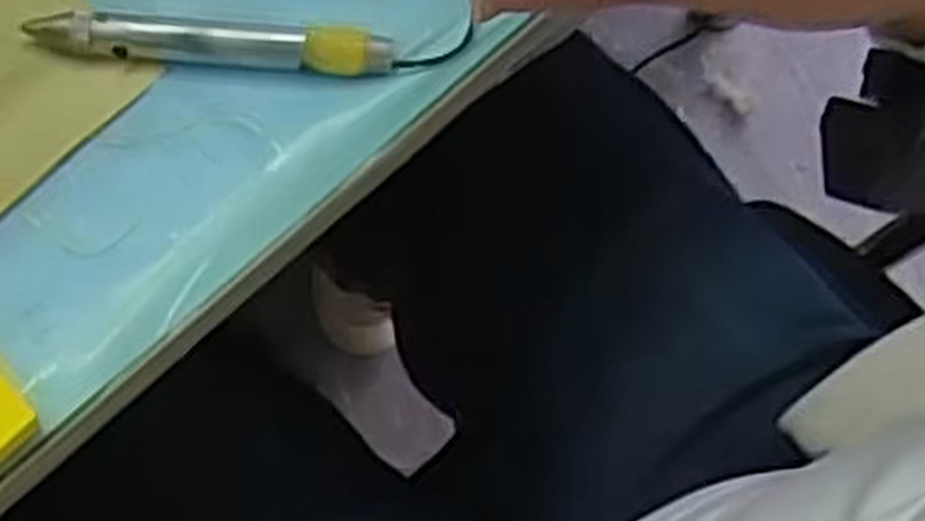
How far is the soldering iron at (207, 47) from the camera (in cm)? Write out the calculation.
Edge pixels: (21, 31), (394, 54)
Physical size across the line of sight ≈ 12.9 cm
Size in pixels = √((394 - 21)² + (54 - 31)²) = 374 px
Focal length ≈ 1200 px
Depth = focal length × physical size / size in pixels = 1200 × 12.9 / 374 = 41.4 cm
